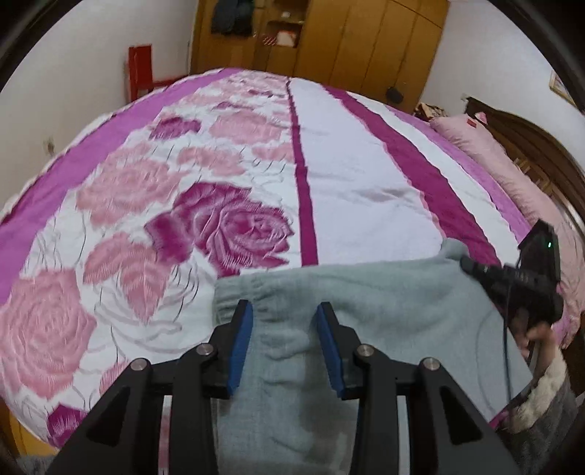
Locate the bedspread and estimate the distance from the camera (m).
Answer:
[227, 190], 0.222 m

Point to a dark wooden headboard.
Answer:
(541,146)

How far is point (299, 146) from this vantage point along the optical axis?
32.9 cm

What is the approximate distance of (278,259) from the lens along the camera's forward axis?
0.178 meters

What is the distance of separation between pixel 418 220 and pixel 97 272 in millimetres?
368

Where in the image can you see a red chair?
(141, 73)

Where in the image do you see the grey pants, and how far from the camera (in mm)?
(366, 311), 150 mm

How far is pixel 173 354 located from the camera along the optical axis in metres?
0.117

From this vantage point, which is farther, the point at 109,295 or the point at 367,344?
the point at 109,295

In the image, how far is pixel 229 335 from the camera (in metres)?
0.089

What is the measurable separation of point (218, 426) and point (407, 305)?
0.536ft

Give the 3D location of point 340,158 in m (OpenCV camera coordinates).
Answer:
(0.093, -0.147, 0.333)

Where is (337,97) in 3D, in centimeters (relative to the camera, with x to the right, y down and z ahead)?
(25.1, -70.0, 83.5)

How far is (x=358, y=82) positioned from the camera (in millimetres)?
2028

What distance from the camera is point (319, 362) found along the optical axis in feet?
0.405

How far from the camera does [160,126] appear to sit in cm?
30.6

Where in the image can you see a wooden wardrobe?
[329, 40]

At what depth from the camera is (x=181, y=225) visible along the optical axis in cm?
18.0

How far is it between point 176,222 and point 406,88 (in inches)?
124.72

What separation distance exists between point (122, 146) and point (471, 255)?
0.558m

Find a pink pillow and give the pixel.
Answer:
(486,146)

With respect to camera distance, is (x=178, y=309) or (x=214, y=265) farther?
(x=214, y=265)

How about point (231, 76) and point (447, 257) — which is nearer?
point (447, 257)
